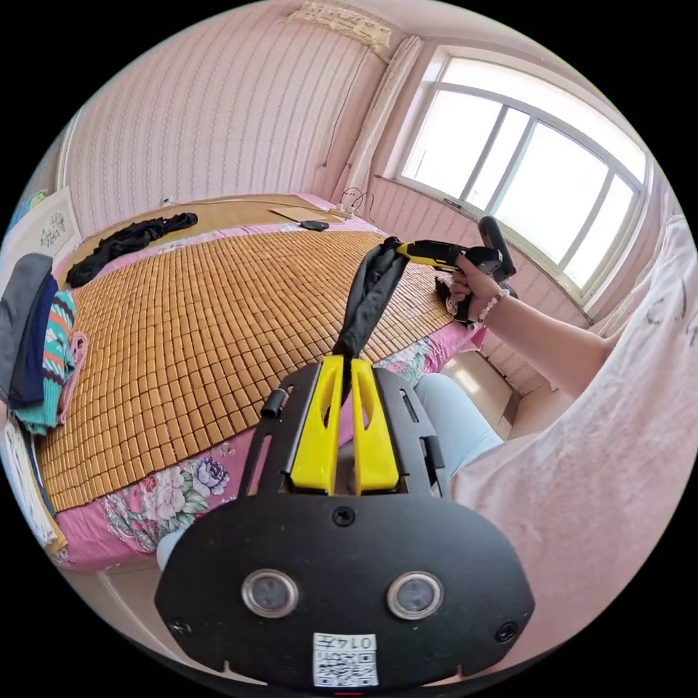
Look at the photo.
The z-distance from the camera to the surface at [278, 267] is 64.9 cm.
The surface at [524, 271] and the surface at [398, 501] differ in depth, and the closer of them is the surface at [398, 501].
Relative to the camera, the surface at [453, 209] sits at a depth of 125.9 cm.
